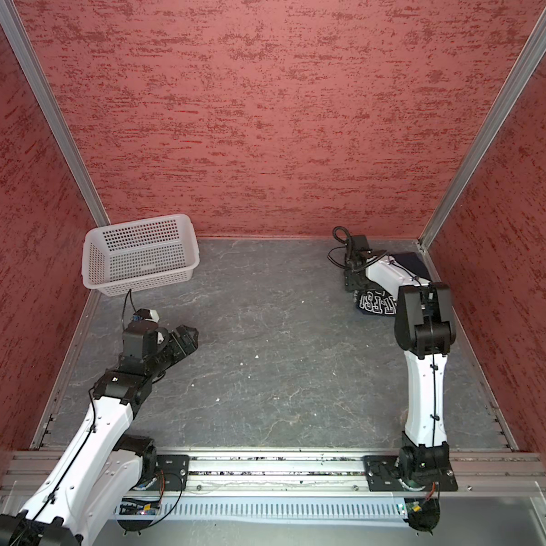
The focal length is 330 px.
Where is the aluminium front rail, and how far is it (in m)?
(236, 474), 0.764 m
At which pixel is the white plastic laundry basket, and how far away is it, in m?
(121, 258), 1.168 m
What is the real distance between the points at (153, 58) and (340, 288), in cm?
84.1
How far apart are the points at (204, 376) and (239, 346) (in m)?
0.129
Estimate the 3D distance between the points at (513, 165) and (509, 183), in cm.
4.5
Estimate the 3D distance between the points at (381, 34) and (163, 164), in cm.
67.2
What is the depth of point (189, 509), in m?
0.714
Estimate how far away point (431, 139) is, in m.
0.972
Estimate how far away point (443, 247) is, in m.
1.175
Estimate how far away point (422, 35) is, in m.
0.769
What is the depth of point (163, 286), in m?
1.078
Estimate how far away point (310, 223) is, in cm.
121.8
